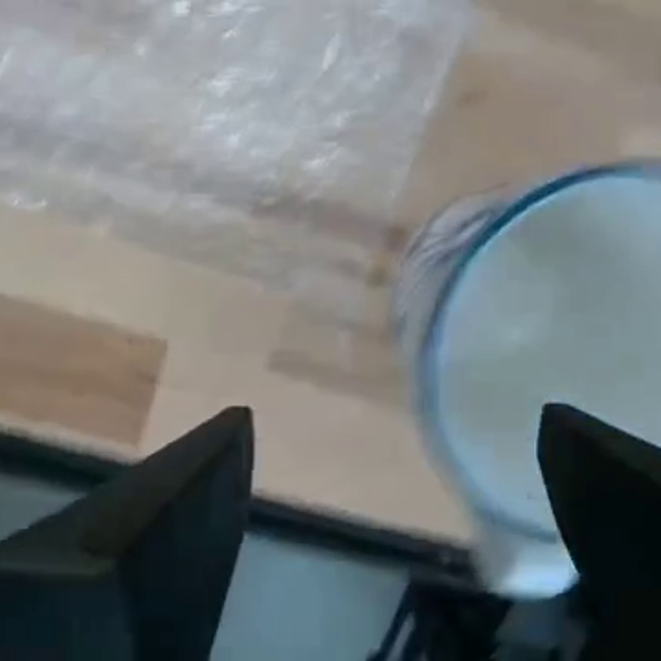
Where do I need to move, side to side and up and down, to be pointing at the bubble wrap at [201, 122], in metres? 0.062 m left and 0.051 m up should do it.
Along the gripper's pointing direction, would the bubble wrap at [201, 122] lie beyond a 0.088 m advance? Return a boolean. true
